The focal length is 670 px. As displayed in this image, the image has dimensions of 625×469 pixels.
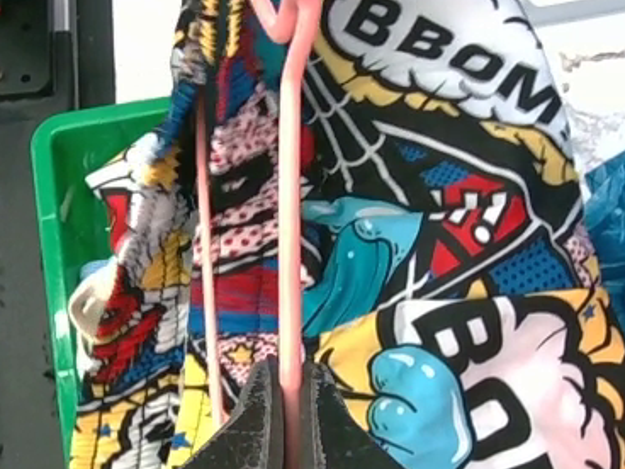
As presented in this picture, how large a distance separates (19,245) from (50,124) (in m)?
0.08

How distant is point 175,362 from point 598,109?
34.0 cm

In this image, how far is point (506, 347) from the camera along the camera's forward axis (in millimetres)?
268

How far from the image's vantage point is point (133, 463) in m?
0.28

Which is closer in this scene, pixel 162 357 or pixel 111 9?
pixel 162 357

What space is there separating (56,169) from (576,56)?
35.5 cm

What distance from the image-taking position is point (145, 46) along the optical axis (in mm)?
464

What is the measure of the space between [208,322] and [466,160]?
131mm

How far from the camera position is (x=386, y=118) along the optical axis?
308 mm

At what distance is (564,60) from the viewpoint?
18.70 inches

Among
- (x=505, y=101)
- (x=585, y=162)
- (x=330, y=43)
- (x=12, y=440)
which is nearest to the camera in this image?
(x=505, y=101)

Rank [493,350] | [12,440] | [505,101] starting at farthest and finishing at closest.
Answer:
[12,440] > [505,101] > [493,350]

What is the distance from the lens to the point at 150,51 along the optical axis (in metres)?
0.46

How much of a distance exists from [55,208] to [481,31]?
23.4 centimetres

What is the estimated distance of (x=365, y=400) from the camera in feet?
0.86

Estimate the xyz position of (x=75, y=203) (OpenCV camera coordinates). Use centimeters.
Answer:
(-13.4, -1.8, 37.6)

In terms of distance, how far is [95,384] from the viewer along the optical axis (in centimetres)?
27.5

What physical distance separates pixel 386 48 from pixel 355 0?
0.03m

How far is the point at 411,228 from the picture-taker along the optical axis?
0.28 metres

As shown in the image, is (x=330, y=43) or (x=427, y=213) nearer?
(x=427, y=213)

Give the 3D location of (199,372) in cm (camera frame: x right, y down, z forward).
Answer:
(-4.9, 6.0, 28.2)

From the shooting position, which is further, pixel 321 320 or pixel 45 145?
pixel 45 145

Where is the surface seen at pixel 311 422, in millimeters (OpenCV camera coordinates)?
(0, 31, 106)
